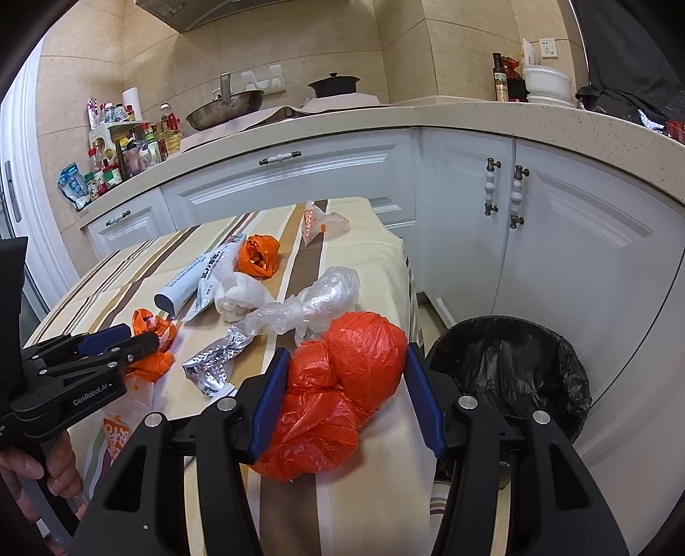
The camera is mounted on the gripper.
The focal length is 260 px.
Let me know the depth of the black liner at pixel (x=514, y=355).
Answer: 38.7 cm, roughly.
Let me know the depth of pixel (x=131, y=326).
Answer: 23.1 cm, roughly.
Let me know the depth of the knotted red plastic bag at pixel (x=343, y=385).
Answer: 10.4 cm, roughly.
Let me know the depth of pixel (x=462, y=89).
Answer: 64.6 cm, roughly.
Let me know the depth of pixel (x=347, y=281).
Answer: 17.0 cm, roughly.
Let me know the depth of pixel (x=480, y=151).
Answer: 44.4 cm, roughly.
